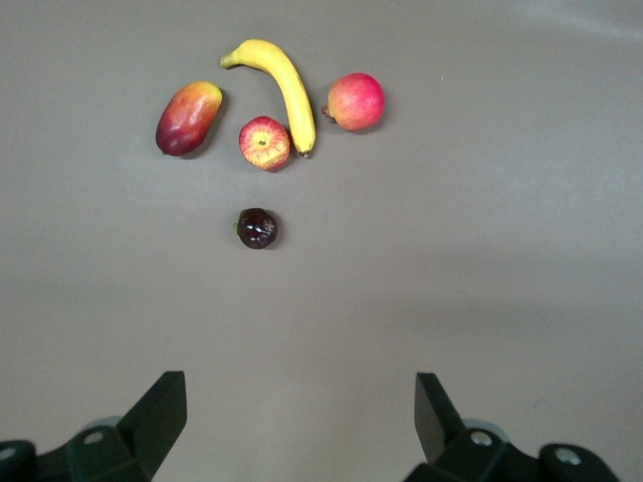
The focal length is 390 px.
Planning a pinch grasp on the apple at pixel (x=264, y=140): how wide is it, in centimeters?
7.2 cm

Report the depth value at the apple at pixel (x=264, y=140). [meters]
0.534 m

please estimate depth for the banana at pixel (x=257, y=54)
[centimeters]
55.0 cm

